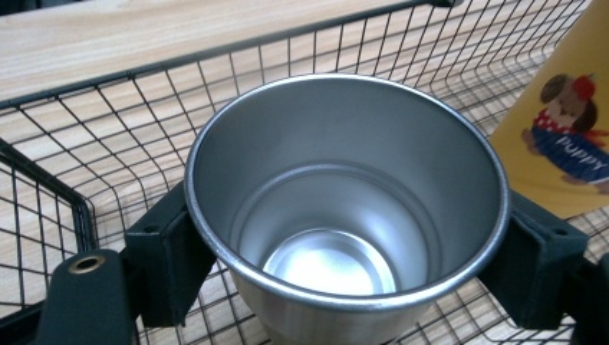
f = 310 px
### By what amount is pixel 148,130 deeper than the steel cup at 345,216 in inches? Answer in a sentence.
The gap is 2.7 in.

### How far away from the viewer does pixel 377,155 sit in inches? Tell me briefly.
Maybe 4.1 in.

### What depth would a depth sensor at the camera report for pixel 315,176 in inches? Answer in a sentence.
Its depth is about 4.5 in.

